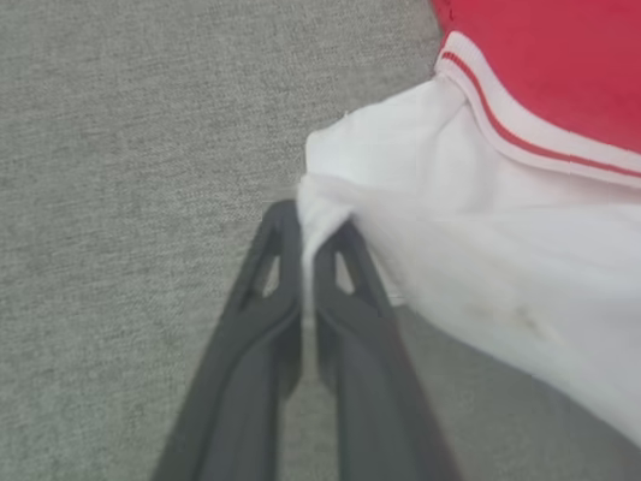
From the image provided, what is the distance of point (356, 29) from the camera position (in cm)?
19.4

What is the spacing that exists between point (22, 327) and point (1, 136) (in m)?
0.06

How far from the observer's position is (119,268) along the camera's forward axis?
0.17 metres

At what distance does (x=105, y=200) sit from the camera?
17.5cm

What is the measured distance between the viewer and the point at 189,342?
16.2 cm

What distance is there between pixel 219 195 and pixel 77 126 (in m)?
0.05

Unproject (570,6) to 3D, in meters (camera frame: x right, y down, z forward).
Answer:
(0.088, -0.082, 0.194)

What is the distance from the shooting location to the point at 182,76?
7.46 inches

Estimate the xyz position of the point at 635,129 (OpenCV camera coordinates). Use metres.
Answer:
(0.098, -0.034, 0.175)

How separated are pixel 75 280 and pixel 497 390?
0.392 feet

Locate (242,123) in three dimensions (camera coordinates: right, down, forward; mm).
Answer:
(-25, -37, 182)

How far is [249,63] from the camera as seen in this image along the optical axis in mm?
190

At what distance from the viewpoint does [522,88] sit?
0.18m

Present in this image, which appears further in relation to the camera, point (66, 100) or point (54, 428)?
point (66, 100)

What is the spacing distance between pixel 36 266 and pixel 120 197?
30 mm

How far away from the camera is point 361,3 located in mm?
199

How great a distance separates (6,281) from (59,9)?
0.10 meters

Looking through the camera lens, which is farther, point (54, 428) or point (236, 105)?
point (236, 105)

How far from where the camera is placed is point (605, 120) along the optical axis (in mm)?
176

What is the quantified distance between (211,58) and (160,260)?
7.1 cm
